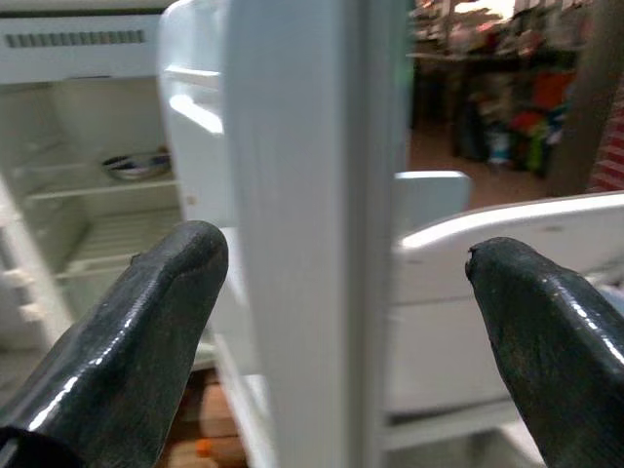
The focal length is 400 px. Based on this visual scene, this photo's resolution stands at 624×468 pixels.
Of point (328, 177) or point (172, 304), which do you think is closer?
point (172, 304)

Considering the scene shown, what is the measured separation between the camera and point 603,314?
0.06 metres

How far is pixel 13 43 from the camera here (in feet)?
2.10

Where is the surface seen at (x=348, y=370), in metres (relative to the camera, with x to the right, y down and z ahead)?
(0.034, 0.130, 0.357)

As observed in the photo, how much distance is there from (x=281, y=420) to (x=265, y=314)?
0.412ft

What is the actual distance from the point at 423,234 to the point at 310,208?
122 millimetres

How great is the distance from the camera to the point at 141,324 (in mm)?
62

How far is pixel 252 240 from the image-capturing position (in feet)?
0.93

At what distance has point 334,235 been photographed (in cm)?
29.6

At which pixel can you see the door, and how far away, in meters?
(303, 224), 0.286 meters

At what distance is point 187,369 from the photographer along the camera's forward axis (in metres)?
0.08

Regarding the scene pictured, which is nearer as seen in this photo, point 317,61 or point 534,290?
point 534,290

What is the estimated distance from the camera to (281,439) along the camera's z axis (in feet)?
1.24

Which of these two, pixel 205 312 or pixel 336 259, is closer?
pixel 205 312

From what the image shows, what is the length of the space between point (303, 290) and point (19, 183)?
2.148 feet

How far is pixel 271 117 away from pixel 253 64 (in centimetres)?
3.2

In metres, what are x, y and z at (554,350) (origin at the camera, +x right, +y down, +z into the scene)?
(0.043, 0.022, 0.068)

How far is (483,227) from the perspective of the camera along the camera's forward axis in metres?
0.35
